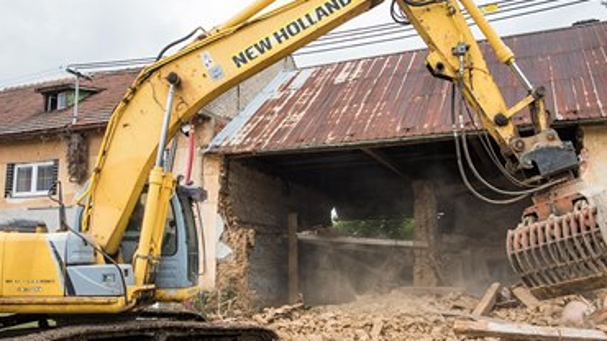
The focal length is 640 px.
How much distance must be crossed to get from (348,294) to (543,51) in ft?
23.8

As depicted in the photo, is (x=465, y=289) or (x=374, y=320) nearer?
(x=374, y=320)

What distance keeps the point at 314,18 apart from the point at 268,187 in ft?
25.5

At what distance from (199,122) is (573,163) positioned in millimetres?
8822

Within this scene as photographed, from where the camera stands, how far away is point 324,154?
14.1 meters

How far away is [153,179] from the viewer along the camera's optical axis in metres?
6.66

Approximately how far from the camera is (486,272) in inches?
598

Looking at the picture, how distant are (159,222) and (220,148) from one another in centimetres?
643

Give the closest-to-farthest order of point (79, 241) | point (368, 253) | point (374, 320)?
point (79, 241), point (374, 320), point (368, 253)

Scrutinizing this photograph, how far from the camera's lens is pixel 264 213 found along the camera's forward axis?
14.5 meters

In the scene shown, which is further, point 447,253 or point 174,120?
point 447,253

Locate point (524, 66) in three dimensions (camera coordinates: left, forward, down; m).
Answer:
(-4.66, 13.90, -2.21)

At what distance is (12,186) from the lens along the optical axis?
16.2 metres

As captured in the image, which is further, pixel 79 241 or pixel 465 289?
pixel 465 289

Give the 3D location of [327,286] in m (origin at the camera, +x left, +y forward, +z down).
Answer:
(-0.59, 16.22, 2.91)

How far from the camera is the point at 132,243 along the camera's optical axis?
6874mm

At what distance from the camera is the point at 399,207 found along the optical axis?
17772 millimetres

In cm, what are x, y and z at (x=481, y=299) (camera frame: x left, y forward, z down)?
(-303, 1113, 220)

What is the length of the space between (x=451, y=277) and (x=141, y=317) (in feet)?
28.8

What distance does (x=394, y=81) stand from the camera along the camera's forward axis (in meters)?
14.6

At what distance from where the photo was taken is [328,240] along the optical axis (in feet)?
53.7

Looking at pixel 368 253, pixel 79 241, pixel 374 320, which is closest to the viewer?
pixel 79 241

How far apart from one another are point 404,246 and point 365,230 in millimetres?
23208
